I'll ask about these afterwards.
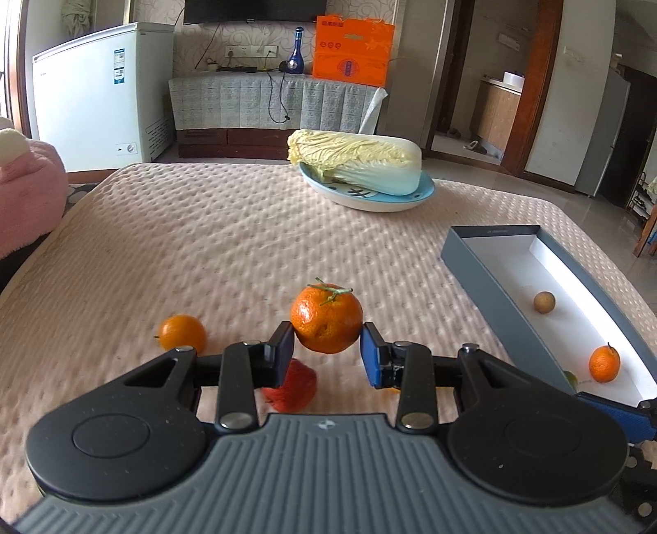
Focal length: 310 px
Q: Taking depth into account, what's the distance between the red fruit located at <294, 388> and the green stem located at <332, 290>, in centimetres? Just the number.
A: 6.8
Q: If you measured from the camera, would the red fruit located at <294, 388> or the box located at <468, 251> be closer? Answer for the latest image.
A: red fruit
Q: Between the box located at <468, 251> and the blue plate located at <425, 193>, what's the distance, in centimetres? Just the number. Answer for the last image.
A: 16.1
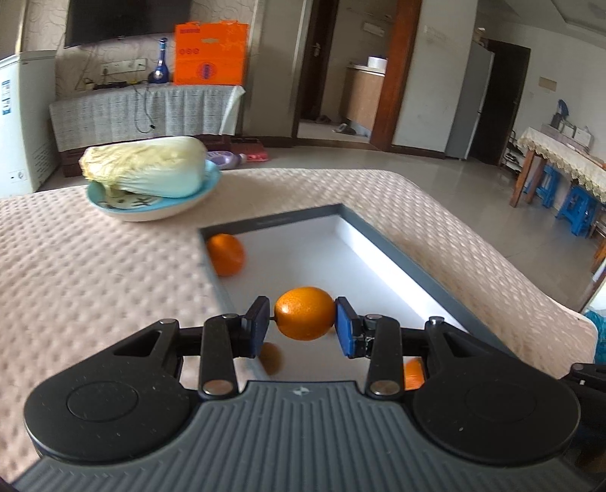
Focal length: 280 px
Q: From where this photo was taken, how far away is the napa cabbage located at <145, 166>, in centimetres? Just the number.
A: 31.3
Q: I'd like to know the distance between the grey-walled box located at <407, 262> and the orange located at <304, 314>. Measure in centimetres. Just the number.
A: 16.4
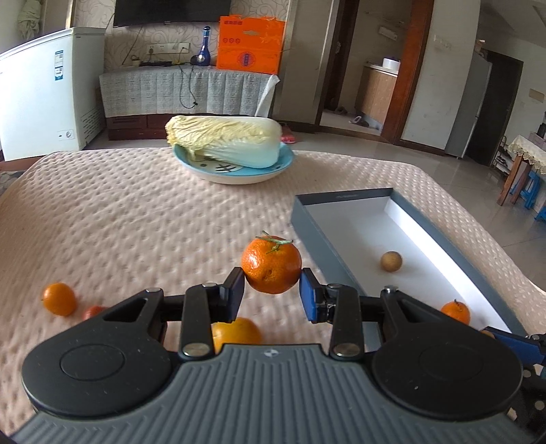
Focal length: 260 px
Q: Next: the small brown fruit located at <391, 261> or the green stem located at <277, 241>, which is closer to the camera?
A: green stem
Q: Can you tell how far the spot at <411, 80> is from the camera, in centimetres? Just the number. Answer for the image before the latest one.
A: 215.6
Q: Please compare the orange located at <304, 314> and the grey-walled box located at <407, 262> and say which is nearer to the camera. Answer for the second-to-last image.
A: orange
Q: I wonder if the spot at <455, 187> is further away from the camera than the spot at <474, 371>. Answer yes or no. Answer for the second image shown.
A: yes
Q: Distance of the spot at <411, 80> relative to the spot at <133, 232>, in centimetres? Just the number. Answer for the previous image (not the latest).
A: 263.1
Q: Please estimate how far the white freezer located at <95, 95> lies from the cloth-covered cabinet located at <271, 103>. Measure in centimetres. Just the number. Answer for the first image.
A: 101.4
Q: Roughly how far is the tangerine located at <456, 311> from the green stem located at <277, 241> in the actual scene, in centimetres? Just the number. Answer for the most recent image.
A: 20.1
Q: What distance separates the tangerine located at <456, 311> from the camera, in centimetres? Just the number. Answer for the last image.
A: 19.1
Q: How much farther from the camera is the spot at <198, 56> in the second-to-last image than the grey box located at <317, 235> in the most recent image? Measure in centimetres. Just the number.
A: 98.1
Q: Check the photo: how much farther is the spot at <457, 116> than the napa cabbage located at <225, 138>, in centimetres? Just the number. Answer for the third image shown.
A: 195.0
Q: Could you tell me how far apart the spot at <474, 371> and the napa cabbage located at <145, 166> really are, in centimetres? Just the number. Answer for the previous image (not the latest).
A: 37.5
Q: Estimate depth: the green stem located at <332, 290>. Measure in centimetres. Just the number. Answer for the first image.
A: 14.9
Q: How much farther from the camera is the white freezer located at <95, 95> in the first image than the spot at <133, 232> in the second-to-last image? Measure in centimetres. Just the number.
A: 80.6
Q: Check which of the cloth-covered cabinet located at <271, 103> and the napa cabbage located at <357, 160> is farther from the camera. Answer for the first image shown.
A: cloth-covered cabinet
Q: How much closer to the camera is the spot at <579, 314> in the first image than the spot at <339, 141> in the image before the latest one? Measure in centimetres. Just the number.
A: 221.4
